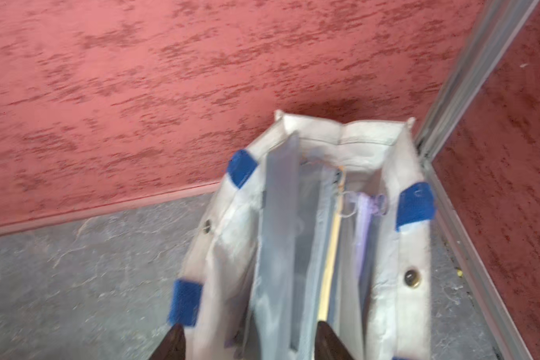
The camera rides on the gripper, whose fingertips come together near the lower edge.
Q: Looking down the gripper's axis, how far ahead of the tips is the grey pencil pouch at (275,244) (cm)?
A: around 16.9 cm
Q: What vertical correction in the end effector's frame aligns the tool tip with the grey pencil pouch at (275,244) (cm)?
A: down: 8.9 cm
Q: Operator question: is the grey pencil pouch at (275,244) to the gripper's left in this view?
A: no
